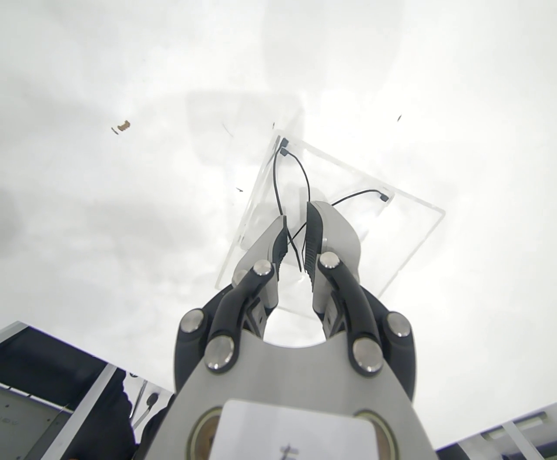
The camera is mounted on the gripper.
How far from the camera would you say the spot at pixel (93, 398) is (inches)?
16.1 in

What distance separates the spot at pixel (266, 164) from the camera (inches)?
5.0 in

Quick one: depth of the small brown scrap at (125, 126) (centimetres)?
11.8 cm

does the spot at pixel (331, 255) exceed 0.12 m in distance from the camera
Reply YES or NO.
NO

